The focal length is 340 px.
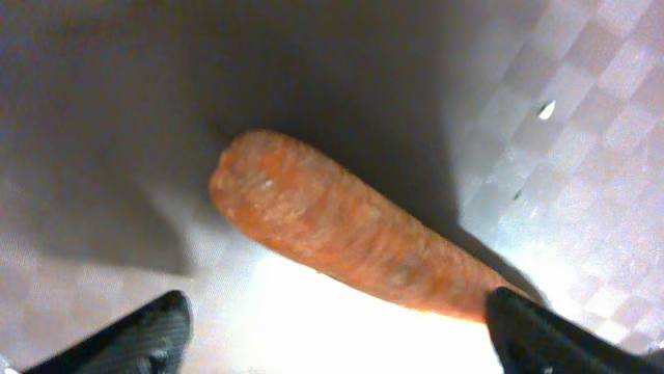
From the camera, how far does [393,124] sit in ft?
0.309

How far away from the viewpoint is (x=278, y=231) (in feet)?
0.270

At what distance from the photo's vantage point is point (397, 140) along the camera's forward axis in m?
0.096

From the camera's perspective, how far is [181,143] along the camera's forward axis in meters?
0.092

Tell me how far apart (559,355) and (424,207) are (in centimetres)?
5.0

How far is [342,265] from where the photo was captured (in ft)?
0.295

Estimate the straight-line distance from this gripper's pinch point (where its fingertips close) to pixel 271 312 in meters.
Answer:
0.029

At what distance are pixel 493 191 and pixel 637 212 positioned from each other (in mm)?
51

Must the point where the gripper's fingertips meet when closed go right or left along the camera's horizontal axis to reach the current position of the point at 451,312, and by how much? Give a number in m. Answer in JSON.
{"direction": "right", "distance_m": 0.037}

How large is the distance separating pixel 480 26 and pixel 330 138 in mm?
49

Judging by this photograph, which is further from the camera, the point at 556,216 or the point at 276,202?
the point at 556,216

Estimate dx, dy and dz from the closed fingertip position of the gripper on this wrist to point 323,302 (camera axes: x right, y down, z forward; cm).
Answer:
(-0.3, 0.5, 1.8)

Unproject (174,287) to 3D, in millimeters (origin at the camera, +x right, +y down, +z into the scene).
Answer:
(-52, 32, 108)

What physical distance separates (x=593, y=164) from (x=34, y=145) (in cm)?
16.0

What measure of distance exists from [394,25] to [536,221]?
0.076m

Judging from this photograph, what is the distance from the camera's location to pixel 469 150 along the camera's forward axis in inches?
3.86

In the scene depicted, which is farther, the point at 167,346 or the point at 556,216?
the point at 556,216

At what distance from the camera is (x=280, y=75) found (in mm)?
88

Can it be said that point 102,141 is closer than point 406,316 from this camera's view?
Yes

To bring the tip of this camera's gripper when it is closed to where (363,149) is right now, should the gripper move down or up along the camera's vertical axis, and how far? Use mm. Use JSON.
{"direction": "up", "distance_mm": 45}

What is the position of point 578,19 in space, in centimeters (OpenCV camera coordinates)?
(6.4, -4.4, 8.7)

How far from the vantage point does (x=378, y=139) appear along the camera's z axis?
0.313 ft

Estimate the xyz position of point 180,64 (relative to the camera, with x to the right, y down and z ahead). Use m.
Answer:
(-0.039, -0.031, 0.085)

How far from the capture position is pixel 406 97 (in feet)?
0.301

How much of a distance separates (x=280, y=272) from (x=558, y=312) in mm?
102
